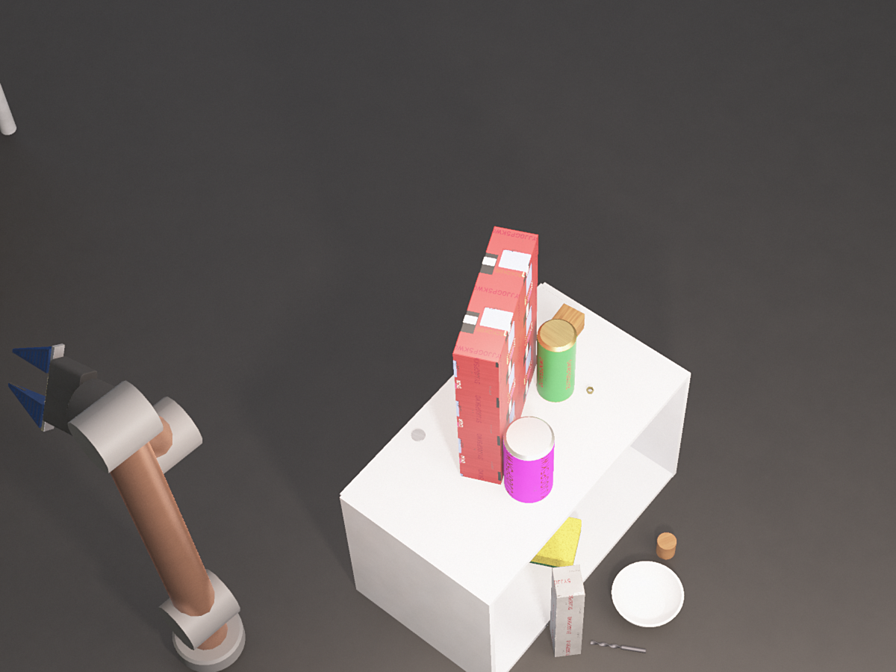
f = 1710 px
Give me the range from the camera to the coin @ (418, 434). (in meters) Round it. Leave out the unit.

2.3

How far is the can @ (556, 360) from where the picture was taken in meters? Round it. Leave out the unit.

2.3

More than 1m between the camera and the spot at pixel (617, 158)? (Y/N)

Y

So how far away from us is the spot at pixel (509, 514) in this picture in meters? Round it. Leave out the unit.

2.3

